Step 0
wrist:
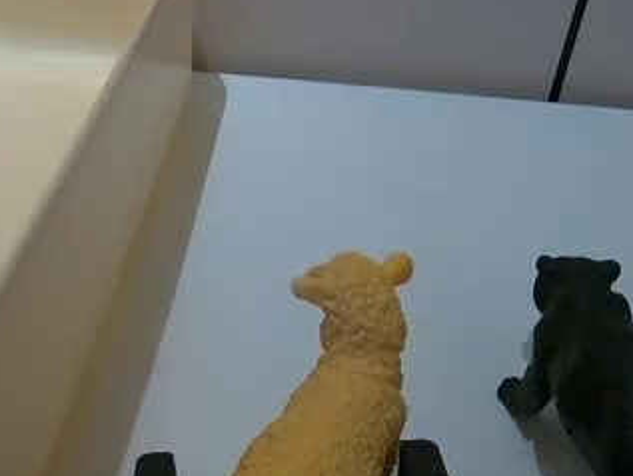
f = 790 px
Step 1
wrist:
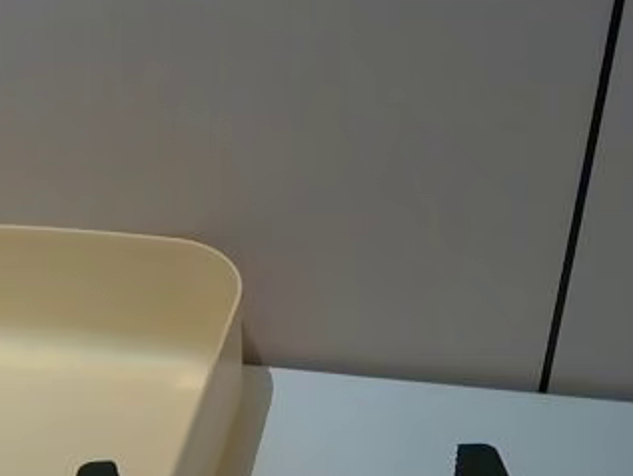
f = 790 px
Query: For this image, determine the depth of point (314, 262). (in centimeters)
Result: About 41.8 cm
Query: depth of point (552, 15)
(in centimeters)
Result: About 32.7 cm
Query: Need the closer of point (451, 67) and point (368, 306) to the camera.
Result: Point (451, 67)
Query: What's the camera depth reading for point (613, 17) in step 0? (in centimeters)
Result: About 34.9 cm
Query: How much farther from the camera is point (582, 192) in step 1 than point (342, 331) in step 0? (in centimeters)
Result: 19.0 cm
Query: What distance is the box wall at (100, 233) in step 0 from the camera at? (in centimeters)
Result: About 21.1 cm
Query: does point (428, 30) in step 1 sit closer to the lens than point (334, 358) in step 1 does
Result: Yes
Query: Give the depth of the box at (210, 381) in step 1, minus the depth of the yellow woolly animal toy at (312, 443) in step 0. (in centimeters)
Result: 17.5 cm
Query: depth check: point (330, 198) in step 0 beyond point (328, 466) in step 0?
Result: Yes
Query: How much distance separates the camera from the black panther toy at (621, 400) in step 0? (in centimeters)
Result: About 16.7 cm
